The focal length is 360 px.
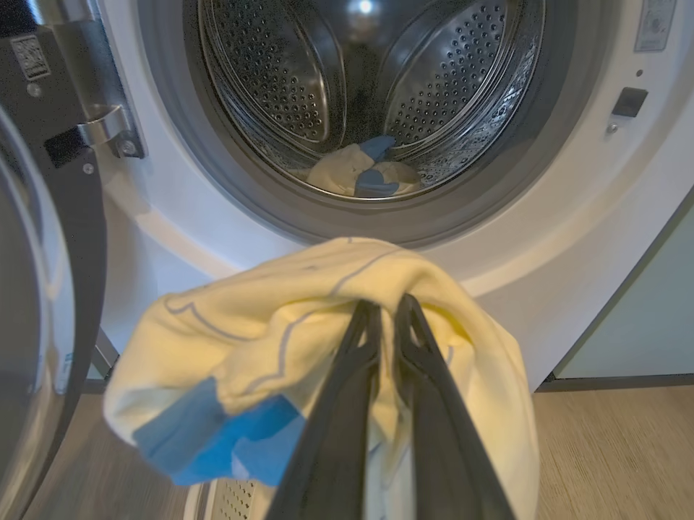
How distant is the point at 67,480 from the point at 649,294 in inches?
29.55

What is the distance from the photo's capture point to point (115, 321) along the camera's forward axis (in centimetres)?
40.3

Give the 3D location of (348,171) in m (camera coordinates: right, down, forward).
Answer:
(0.003, -0.107, 0.429)

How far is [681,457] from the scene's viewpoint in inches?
19.32

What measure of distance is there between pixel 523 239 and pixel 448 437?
0.330 metres

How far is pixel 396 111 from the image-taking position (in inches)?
23.27

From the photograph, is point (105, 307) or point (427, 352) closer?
point (427, 352)

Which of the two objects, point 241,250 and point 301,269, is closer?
point 301,269

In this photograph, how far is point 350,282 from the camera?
95 mm

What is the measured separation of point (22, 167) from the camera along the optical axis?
0.135 metres

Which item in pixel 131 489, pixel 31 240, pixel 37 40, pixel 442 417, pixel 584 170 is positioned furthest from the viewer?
pixel 131 489

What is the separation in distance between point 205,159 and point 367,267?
245 millimetres

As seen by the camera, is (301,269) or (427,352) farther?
(301,269)

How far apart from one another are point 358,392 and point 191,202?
0.970 feet

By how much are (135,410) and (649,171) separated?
378 mm

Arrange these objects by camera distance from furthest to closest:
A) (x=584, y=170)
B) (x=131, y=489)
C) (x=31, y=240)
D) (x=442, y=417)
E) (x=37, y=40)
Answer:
(x=131, y=489)
(x=584, y=170)
(x=37, y=40)
(x=31, y=240)
(x=442, y=417)

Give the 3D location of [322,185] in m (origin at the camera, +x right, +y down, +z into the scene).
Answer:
(-0.029, -0.088, 0.428)

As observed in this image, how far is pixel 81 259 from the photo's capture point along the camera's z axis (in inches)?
10.09

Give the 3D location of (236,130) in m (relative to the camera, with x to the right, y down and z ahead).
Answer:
(-0.099, -0.117, 0.329)

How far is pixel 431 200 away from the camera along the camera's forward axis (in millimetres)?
365

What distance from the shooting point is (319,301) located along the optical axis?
0.099 m

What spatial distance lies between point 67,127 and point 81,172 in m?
0.029

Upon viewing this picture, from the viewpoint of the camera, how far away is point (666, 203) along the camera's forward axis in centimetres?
29.2
